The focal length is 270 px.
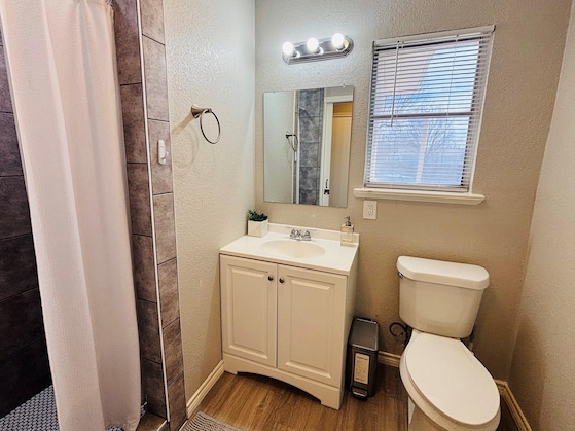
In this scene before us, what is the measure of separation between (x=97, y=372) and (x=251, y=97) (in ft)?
5.59

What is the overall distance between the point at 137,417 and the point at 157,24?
1.74 m

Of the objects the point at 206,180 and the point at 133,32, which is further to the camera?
the point at 206,180

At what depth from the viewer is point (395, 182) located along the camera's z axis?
173 cm

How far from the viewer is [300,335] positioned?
5.18ft

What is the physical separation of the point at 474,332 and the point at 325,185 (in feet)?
4.26

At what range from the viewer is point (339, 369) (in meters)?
1.52

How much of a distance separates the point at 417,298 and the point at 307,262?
0.66m

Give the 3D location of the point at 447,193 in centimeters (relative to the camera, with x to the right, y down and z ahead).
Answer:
(93, -13, 158)

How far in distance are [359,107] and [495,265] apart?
123 centimetres

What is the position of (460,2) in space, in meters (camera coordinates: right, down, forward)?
(0.93, -1.15, 1.42)

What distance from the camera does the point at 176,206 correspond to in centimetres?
130

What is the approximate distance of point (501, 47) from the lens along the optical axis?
55.0 inches

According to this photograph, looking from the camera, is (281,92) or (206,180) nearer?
(206,180)

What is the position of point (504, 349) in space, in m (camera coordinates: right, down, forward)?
(1.31, 0.80, 1.68)

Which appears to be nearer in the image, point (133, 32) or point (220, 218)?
point (133, 32)

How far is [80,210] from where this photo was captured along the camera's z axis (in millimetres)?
1041

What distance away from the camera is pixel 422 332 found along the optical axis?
5.15ft

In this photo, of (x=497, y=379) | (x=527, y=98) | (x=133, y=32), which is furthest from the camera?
(x=497, y=379)

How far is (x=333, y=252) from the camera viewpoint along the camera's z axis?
1.68m

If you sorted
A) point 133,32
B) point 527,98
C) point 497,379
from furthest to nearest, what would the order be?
point 497,379
point 527,98
point 133,32

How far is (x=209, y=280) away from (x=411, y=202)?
1309mm

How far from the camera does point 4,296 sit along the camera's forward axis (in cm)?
138
